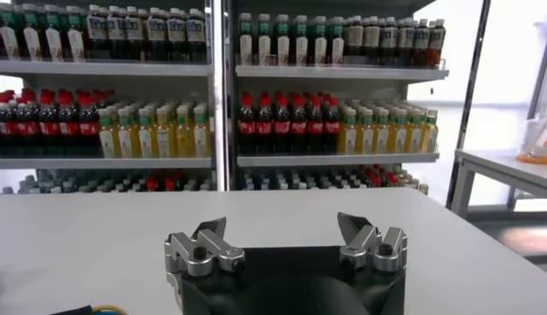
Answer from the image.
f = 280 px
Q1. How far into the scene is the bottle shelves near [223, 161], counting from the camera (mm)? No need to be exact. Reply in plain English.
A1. In camera coordinates, the bottle shelves near [223, 161] has a depth of 1041 millimetres.

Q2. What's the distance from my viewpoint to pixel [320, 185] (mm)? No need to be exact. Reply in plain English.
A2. In this image, the depth of pixel [320, 185] is roughly 1306 millimetres.

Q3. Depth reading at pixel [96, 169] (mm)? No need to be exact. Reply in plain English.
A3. The estimated depth of pixel [96, 169] from the camera is 1339 millimetres.

